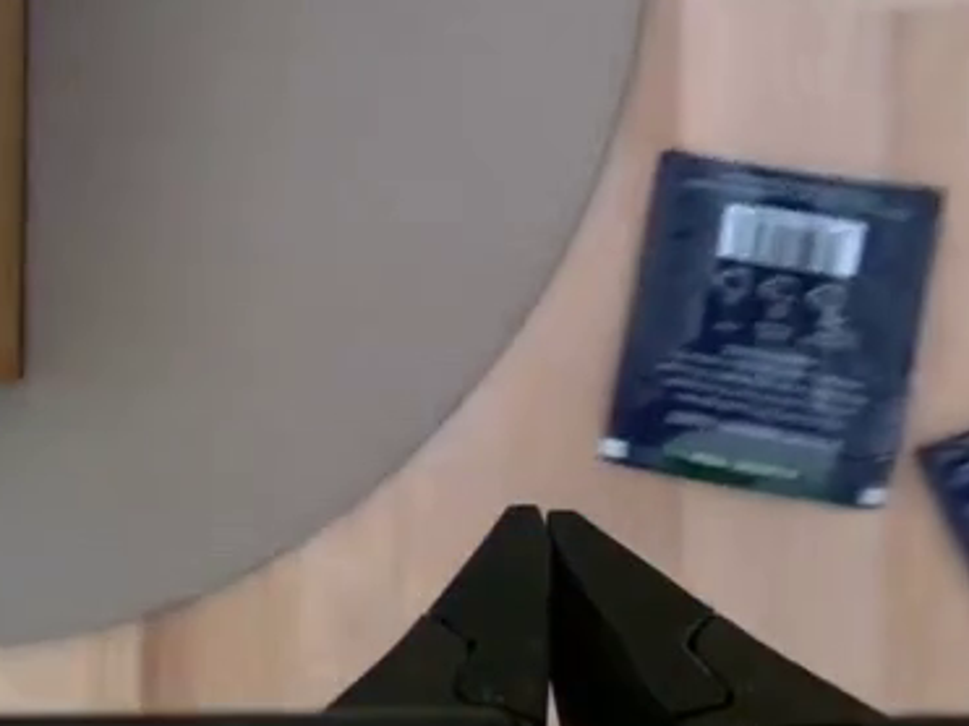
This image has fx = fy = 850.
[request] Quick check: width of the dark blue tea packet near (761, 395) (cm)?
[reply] Close to 6.4 cm.
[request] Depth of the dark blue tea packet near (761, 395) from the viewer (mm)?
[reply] Roughly 196 mm from the viewpoint.
